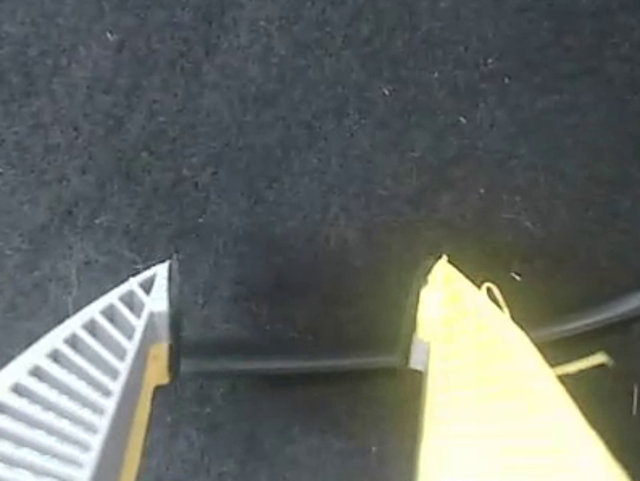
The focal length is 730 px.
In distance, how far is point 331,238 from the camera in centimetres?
14.6

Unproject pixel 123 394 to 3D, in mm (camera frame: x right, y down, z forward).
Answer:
(-25, 19, 93)

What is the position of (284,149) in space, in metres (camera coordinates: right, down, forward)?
(-0.007, -0.018, 0.145)

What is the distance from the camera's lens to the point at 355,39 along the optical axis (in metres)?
0.145

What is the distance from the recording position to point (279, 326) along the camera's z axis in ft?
0.481

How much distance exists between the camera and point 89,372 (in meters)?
0.095

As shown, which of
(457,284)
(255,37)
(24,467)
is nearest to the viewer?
(24,467)

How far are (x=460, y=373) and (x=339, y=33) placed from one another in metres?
0.074

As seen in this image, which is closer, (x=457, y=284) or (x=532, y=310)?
(x=457, y=284)

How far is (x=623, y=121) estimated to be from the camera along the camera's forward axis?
0.495 ft

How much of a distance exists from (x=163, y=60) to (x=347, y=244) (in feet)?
0.170

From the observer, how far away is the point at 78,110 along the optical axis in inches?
5.54

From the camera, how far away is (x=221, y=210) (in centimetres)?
14.4

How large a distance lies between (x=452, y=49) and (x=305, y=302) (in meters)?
0.058

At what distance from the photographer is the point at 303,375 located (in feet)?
0.483

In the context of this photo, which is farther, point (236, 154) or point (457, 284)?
point (236, 154)

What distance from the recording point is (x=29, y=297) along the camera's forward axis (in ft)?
0.466

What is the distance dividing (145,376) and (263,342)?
0.046 meters

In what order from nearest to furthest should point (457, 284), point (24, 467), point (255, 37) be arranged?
point (24, 467)
point (457, 284)
point (255, 37)

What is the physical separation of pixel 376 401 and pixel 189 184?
5.6 centimetres

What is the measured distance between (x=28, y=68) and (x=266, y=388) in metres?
0.079

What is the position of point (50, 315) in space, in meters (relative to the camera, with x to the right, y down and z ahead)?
(-0.053, 0.015, 0.142)
